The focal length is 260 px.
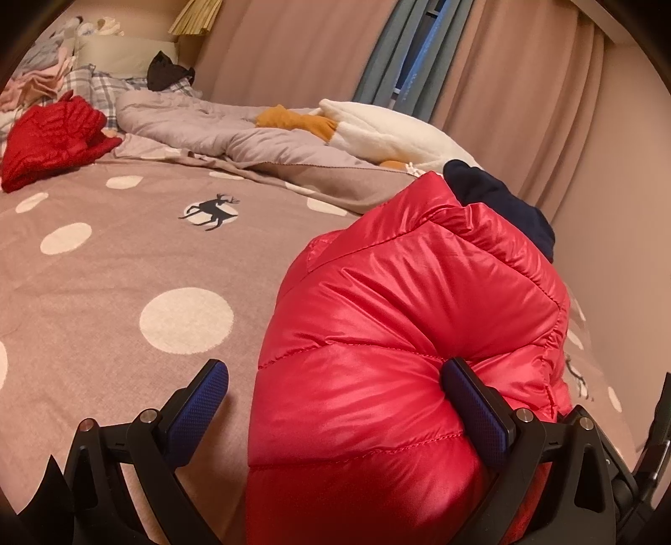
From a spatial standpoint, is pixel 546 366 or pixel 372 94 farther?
pixel 372 94

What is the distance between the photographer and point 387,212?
13.4 cm

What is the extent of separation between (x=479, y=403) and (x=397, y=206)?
105 millimetres

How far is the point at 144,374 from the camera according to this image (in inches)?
4.70

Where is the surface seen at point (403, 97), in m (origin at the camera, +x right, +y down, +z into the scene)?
(0.334, -0.928, 0.986)

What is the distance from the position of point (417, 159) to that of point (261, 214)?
1.508 ft

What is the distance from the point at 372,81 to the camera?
0.948m

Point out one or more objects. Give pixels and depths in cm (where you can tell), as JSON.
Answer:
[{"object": "crumpled lilac quilt", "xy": [235, 134], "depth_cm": 45.3}, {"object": "red knit garment", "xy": [50, 138]}, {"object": "dotted brown bedspread", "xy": [126, 268], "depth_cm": 17.3}]

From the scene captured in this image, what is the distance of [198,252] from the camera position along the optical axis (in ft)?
0.744

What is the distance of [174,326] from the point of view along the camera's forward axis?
0.155 metres

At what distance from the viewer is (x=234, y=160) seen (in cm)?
46.7

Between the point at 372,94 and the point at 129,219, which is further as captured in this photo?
the point at 372,94

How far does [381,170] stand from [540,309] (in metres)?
0.397

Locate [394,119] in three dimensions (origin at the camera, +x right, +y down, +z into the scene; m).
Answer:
(0.158, -0.451, 0.575)

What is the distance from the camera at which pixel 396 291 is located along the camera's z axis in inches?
4.25

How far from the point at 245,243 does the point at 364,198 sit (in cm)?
24.0

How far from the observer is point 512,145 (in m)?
0.945

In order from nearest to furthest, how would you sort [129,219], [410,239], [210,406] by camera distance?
[210,406] < [410,239] < [129,219]
